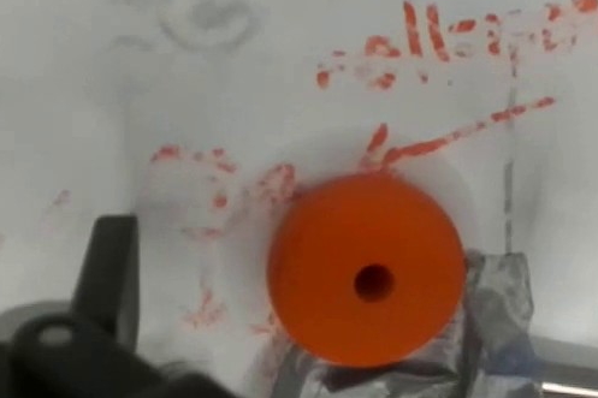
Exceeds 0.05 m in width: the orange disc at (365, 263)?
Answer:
no
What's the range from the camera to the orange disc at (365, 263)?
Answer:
Close to 0.165 m.
